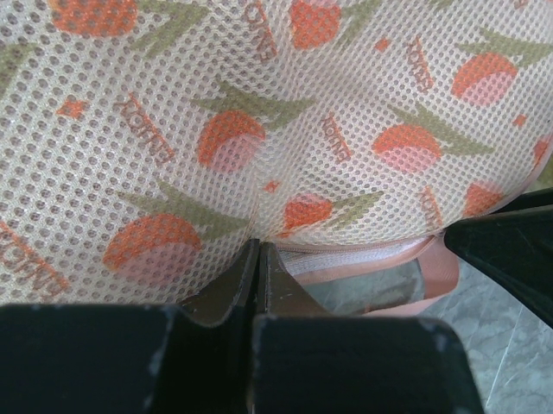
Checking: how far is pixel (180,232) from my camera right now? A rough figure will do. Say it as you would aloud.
eleven centimetres
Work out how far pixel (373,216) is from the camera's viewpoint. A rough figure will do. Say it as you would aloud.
fourteen centimetres
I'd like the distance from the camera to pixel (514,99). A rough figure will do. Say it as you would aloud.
fifteen centimetres
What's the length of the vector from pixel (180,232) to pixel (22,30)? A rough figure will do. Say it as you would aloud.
seven centimetres
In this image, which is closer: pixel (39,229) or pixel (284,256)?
pixel (39,229)
